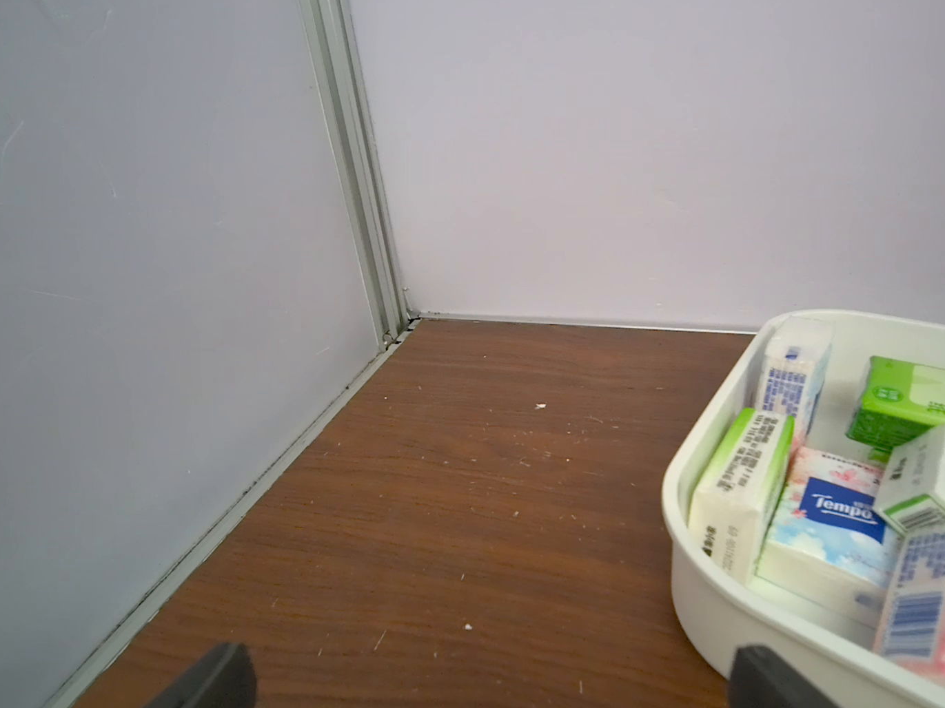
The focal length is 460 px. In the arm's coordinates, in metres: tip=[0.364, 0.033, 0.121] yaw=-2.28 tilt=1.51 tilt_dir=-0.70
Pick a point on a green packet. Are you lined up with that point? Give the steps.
Green packet: pixel (915, 397)
Going straight down, the gripper lands: below the image
Offset right in the image ~ 0.215 m
Offset up in the image ~ 0.152 m
Image right, in the arm's axes = (cos(yaw), sin(yaw)) = (cos(-2.28), sin(-2.28)) = (-0.651, -0.759)
Image up, in the arm's axes = (-sin(yaw), cos(yaw)) = (0.759, -0.651)
Move = offset right * image right + offset up * image up = 0.215 * (-0.651, -0.759) + 0.152 * (0.759, -0.651) = (-0.025, -0.262) m
Target = tip + move = (0.364, 0.033) + (-0.025, -0.262) = (0.339, -0.229) m
Length of the move = sqrt((-0.025)**2 + (-0.262)**2) = 0.263 m
Lined up (within 0.02 m)? 0.263 >= 0.02, so no
